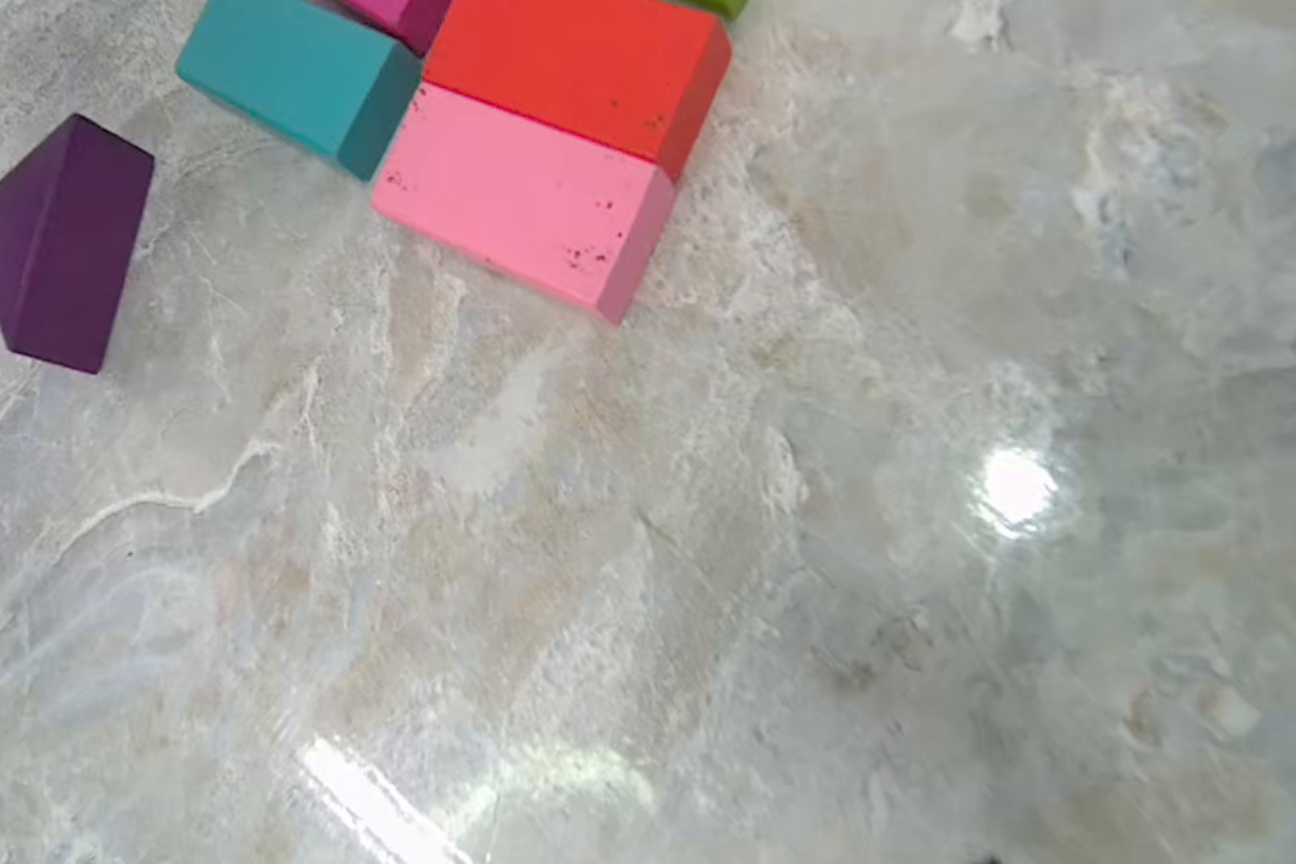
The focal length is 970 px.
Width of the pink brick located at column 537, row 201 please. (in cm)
3 centimeters
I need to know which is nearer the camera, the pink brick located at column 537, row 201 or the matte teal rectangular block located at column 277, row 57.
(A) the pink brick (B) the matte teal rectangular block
A
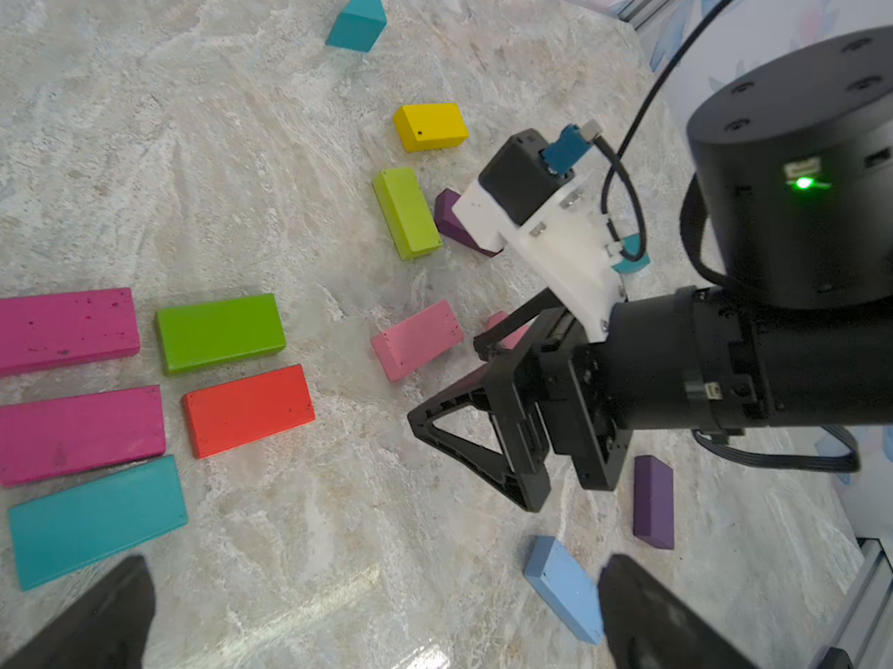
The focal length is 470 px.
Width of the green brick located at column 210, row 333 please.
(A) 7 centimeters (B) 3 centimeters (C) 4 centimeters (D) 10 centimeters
B
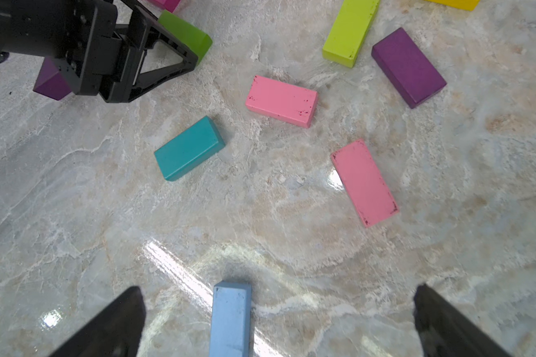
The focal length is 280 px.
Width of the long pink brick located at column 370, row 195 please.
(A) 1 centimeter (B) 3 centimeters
B
